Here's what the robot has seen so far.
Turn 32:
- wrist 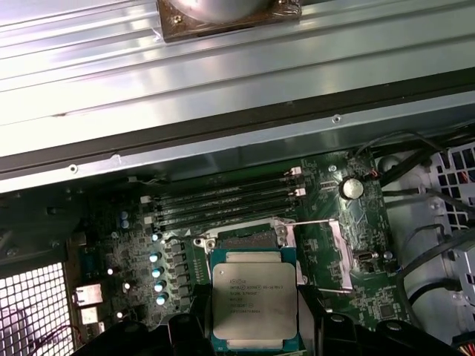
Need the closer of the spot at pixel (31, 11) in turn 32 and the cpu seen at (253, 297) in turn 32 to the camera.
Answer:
The cpu seen at (253, 297) in turn 32.
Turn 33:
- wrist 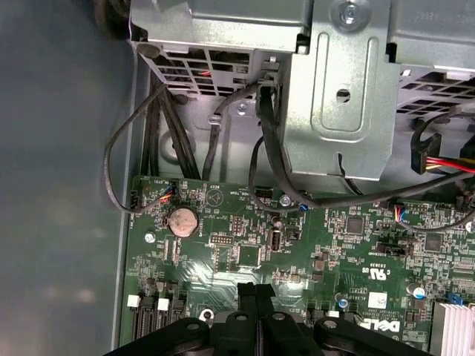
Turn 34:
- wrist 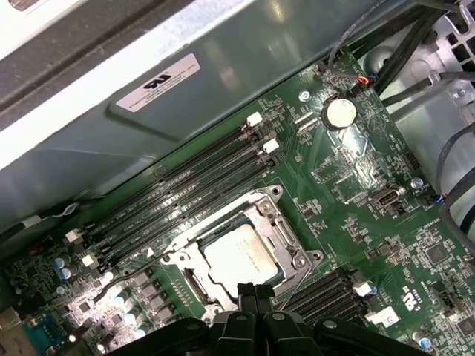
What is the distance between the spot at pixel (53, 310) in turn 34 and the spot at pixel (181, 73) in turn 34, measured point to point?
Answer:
8.6 inches.
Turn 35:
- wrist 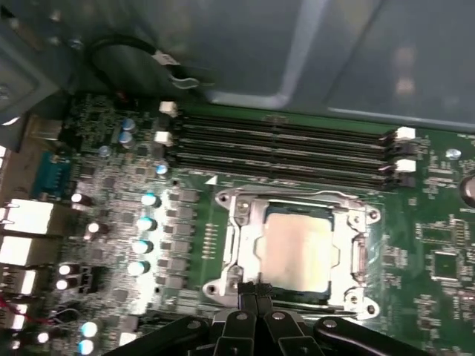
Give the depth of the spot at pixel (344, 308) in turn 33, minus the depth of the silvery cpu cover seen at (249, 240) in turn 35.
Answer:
1.4 inches.
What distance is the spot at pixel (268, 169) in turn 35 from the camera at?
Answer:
7.4 inches.
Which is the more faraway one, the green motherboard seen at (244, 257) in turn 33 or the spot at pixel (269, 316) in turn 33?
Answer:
The green motherboard seen at (244, 257) in turn 33.
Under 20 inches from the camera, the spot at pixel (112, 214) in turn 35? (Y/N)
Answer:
Y.
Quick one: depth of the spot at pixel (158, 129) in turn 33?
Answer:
8.9 inches.
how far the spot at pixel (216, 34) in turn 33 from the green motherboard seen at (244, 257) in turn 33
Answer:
5.7 inches.
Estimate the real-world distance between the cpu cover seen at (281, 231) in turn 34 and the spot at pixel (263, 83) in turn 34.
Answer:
4.0 inches.
